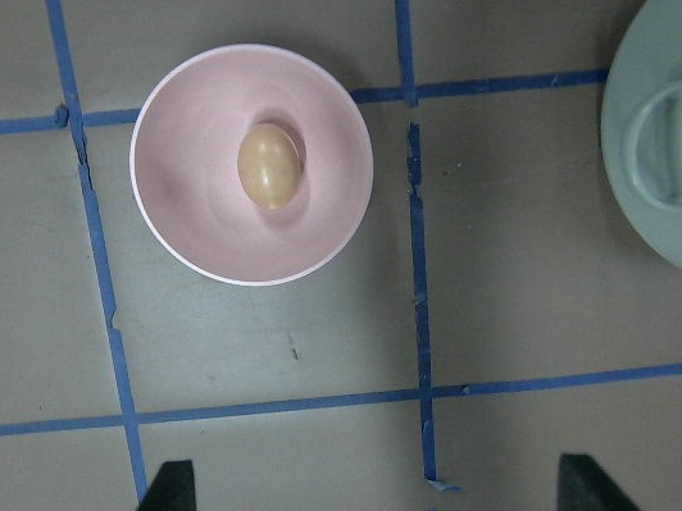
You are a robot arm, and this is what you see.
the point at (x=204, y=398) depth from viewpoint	47.5 centimetres
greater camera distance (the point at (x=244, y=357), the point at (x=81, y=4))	the point at (x=244, y=357)
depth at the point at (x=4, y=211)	42.8 centimetres
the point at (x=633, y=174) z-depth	36.4 centimetres
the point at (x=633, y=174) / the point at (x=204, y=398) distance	34.9 centimetres
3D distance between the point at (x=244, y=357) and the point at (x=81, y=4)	27.9 centimetres
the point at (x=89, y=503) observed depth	49.2 centimetres
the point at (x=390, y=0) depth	41.1 centimetres
